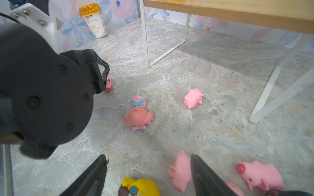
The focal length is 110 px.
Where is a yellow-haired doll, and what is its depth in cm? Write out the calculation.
Location: (142, 186)
Opposite edges: (122, 186), (156, 186)
Size in pixels = 156 - 122 = 34 px
Physical size ~ 4.6 cm
Depth = focal length * physical size / size in pixels = 110 * 4.6 / 34 = 14.9 cm
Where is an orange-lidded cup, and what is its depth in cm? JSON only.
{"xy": [93, 20], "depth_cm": 48.2}
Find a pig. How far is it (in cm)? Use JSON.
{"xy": [180, 169], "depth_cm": 15.5}
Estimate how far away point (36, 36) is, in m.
0.062
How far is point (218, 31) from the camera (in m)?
0.454
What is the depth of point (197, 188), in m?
0.084
